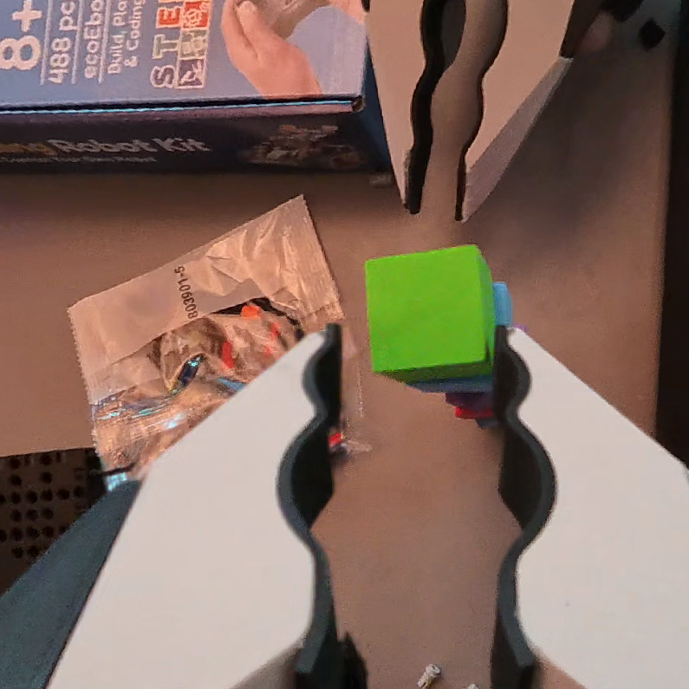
Do you think the point at (x=526, y=514) or the point at (x=600, y=69) is closer to the camera? Return JSON. Answer: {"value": "point at (x=526, y=514)"}
Do you think the point at (x=686, y=25) or the point at (x=525, y=7) is closer to the camera? Return JSON. Answer: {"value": "point at (x=525, y=7)"}
So how far away from us is the point at (x=475, y=497) in this picture? In cm, please. Return JSON. Answer: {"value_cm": 28.9}
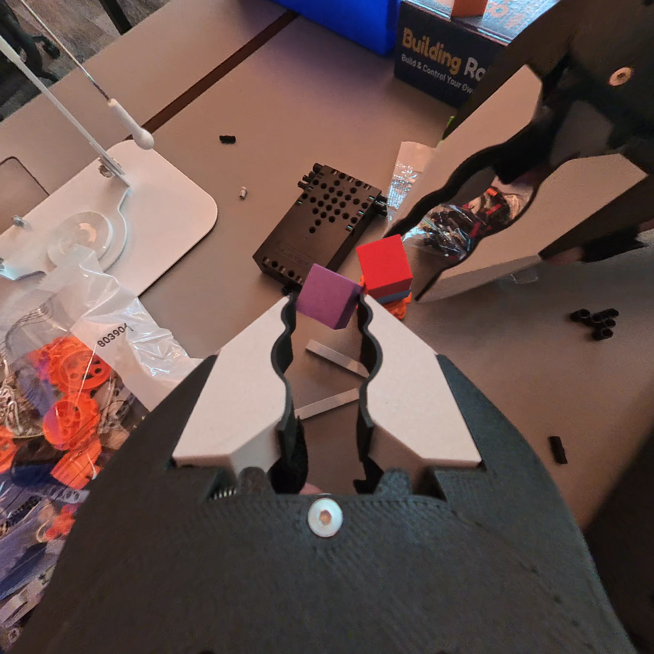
Do you think the point at (x=434, y=256) or the point at (x=512, y=70) is closer to the camera? Return JSON. Answer: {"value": "point at (x=512, y=70)"}
Do you think the point at (x=335, y=55) or the point at (x=473, y=75) is closer to the camera? Return JSON. Answer: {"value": "point at (x=473, y=75)"}
So how far away from us is the point at (x=11, y=414) in this picture? In cm, please. Return JSON. Answer: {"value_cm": 20.1}
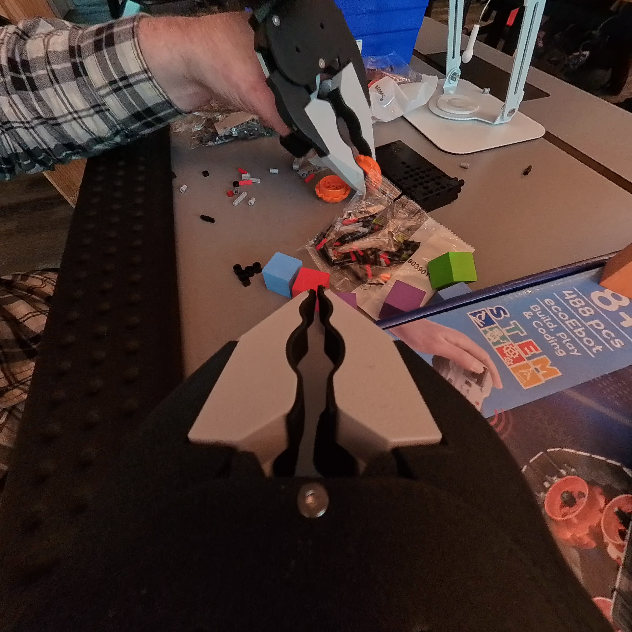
Do you think the point at (x=246, y=118) or the point at (x=100, y=125) is closer to the camera? Return JSON. Answer: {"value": "point at (x=100, y=125)"}
Do you think the point at (x=397, y=431) or the point at (x=372, y=197) is closer to the camera? Return JSON. Answer: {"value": "point at (x=397, y=431)"}
So how far away from us is the point at (x=101, y=337) in this picture? In cm, please. Return JSON. Answer: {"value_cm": 19.5}
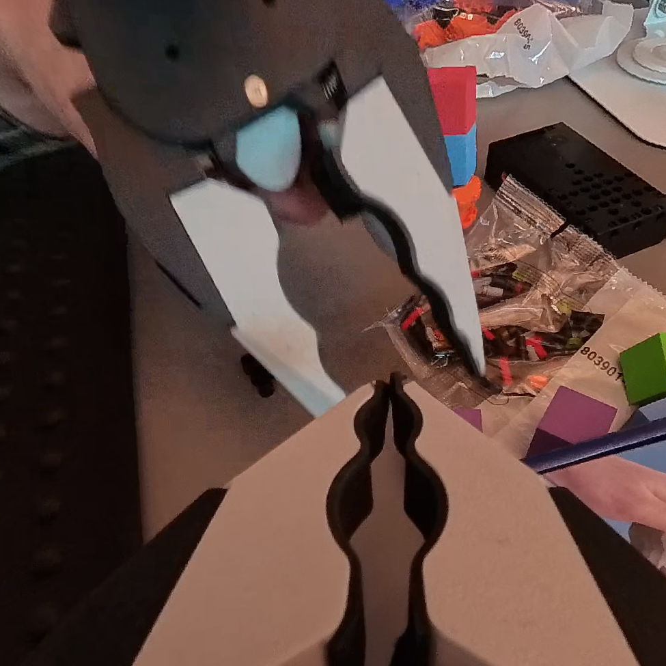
Do you think the point at (x=229, y=299) or the point at (x=88, y=264) is closer to the camera? Return JSON. Answer: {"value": "point at (x=229, y=299)"}
Do you think the point at (x=452, y=338) or the point at (x=203, y=645) is closer to the camera? Return JSON. Answer: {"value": "point at (x=203, y=645)"}
So how far away from us is the point at (x=588, y=542) in this picture? In cm, please. Return JSON. Answer: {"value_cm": 7.6}
